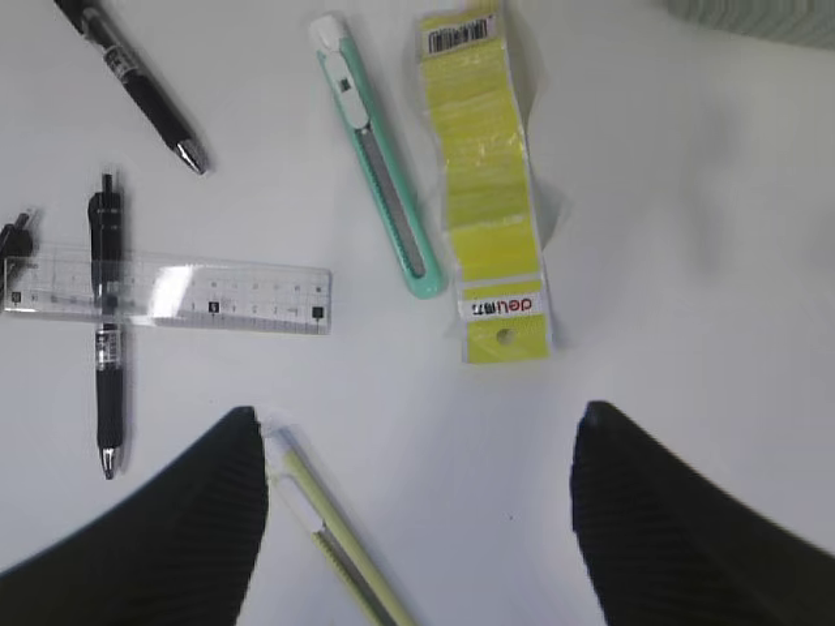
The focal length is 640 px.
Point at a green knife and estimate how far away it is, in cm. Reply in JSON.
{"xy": [380, 168], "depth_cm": 27.7}
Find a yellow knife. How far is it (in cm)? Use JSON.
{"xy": [334, 535], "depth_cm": 28.9}
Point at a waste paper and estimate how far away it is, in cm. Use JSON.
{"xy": [485, 183], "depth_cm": 26.8}
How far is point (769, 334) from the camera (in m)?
0.25
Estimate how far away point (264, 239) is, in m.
0.30
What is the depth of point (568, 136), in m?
0.27
